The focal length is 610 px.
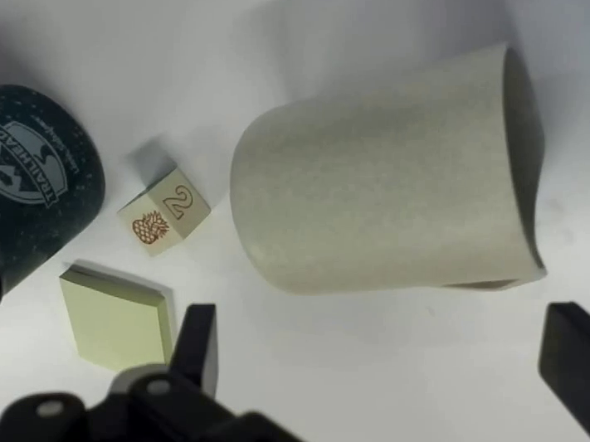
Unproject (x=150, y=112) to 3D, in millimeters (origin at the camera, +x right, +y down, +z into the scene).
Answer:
(-73, -55, 308)

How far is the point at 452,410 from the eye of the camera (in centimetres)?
34.4

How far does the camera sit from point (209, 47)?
275mm

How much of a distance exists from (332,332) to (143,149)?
14.6cm

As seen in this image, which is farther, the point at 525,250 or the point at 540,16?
the point at 540,16

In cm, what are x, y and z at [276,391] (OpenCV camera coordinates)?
(-1.2, 11.2, 39.6)

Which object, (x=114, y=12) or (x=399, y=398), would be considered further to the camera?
(x=399, y=398)

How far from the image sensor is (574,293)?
0.274 m

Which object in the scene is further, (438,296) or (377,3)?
(438,296)

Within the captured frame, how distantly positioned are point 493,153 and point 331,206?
54mm

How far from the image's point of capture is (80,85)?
0.317 m

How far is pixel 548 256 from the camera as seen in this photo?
10.60 inches

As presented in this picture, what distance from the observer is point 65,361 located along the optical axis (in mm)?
477

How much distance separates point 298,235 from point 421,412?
0.190 meters

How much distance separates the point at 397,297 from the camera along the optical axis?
313 mm

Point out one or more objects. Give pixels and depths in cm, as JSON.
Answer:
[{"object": "speckled green-black mug", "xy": [17, 182], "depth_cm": 29.2}, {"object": "plain cream-white cylindrical mug", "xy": [382, 182], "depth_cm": 19.8}, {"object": "small cream cube", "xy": [165, 211], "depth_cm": 30.5}, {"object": "smooth white tabletop", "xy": [415, 405], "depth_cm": 35.3}]

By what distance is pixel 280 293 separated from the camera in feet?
1.130

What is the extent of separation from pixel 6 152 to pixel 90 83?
0.055 metres
